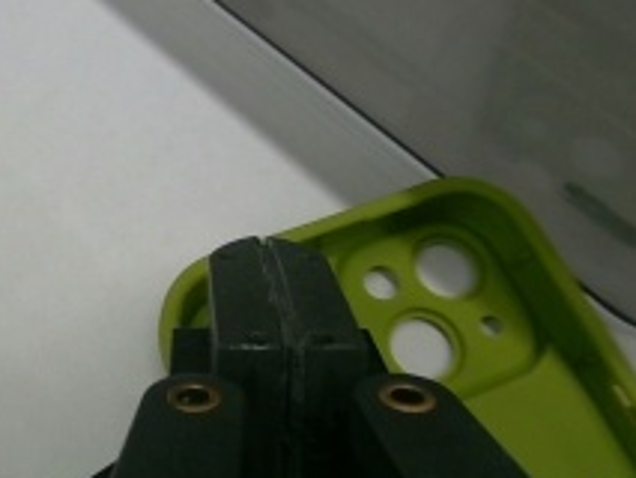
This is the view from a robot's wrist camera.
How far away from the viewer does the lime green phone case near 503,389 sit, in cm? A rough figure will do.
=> Looks like 13 centimeters.
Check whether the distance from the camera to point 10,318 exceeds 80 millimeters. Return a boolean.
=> true
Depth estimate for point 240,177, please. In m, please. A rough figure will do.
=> Around 0.14 meters.
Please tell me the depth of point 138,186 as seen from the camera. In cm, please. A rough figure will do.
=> About 14 centimeters.
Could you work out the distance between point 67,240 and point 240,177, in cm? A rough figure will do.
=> Straight line: 4 centimeters.
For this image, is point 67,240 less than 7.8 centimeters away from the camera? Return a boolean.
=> false
